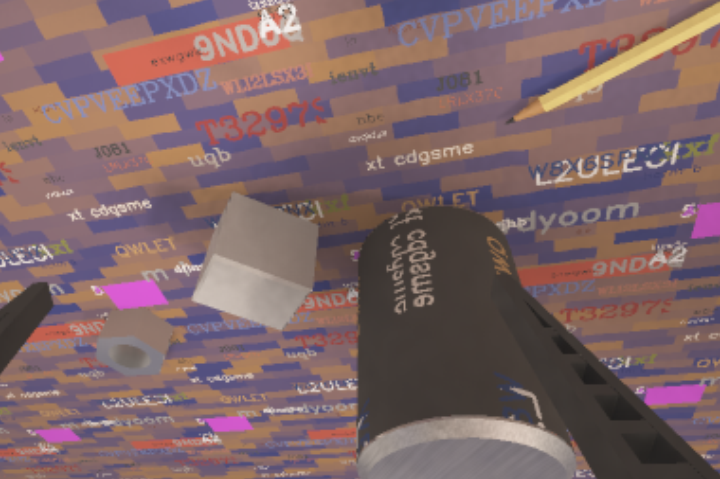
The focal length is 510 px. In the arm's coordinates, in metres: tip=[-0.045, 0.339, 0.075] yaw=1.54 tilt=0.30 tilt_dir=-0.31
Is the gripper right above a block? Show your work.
Block: pixel (258, 264)
Spot straight below the gripper: (306, 93)
Offset right in the picture ≈ -0.018 m
Offset up in the picture ≈ -0.059 m
Picture right, in the arm's axes = (cos(yaw), sin(yaw)) = (cos(1.54), sin(1.54)) = (0.031, 1.000)
Picture up, in the arm's axes = (-sin(yaw), cos(yaw)) = (-1.000, 0.031)
Move = offset right * picture right + offset up * picture up = -0.018 * (0.031, 1.000) + (-0.059) * (-1.000, 0.031) = (0.058, -0.020) m
Target = tip + move = (-0.045, 0.339) + (0.058, -0.020) = (0.013, 0.319) m
Distance to move = sqrt(0.058^2 + (-0.020)^2) = 0.061 m
Lined up (within 0.02 m)? 0.061 >= 0.02, so no
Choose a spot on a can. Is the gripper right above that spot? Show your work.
Can: pixel (448, 375)
Spot straight below the gripper: (306, 93)
Offset right in the picture ≈ 0.053 m
Offset up in the picture ≈ -0.052 m
Picture right, in the arm's axes = (cos(yaw), sin(yaw)) = (cos(1.54), sin(1.54)) = (0.031, 1.000)
Picture up, in the arm's axes = (-sin(yaw), cos(yaw)) = (-1.000, 0.031)
Move = offset right * picture right + offset up * picture up = 0.053 * (0.031, 1.000) + (-0.052) * (-1.000, 0.031) = (0.054, 0.051) m
Target = tip + move = (-0.045, 0.339) + (0.054, 0.051) = (0.009, 0.390) m
Distance to move = sqrt(0.054^2 + 0.051^2) = 0.074 m
Lined up (within 0.02 m)? 0.074 >= 0.02, so no
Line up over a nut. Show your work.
Nut: pixel (139, 334)
Spot straight below the gripper: (306, 93)
Offset right in the picture ≈ -0.098 m
Offset up in the picture ≈ -0.143 m
Picture right, in the arm's axes = (cos(yaw), sin(yaw)) = (cos(1.54), sin(1.54)) = (0.031, 1.000)
Picture up, in the arm's axes = (-sin(yaw), cos(yaw)) = (-1.000, 0.031)
Move = offset right * picture right + offset up * picture up = -0.098 * (0.031, 1.000) + (-0.143) * (-1.000, 0.031) = (0.140, -0.102) m
Target = tip + move = (-0.045, 0.339) + (0.140, -0.102) = (0.095, 0.237) m
Distance to move = sqrt(0.140^2 + (-0.102)^2) = 0.173 m
Lined up to begin with (within 0.02 m)? 0.173 >= 0.02, so no
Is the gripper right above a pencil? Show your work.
Pencil: pixel (690, 27)
Spot straight below the gripper: (306, 93)
Offset right in the picture ≈ 0.130 m
Offset up in the picture ≈ 0.031 m
Picture right, in the arm's axes = (cos(yaw), sin(yaw)) = (cos(1.54), sin(1.54)) = (0.031, 1.000)
Picture up, in the arm's axes = (-sin(yaw), cos(yaw)) = (-1.000, 0.031)
Move = offset right * picture right + offset up * picture up = 0.130 * (0.031, 1.000) + 0.031 * (-1.000, 0.031) = (-0.027, 0.131) m
Target = tip + move = (-0.045, 0.339) + (-0.027, 0.131) = (-0.072, 0.470) m
Distance to move = sqrt((-0.027)^2 + 0.131^2) = 0.134 m
Lined up (within 0.02 m)? 0.134 >= 0.02, so no
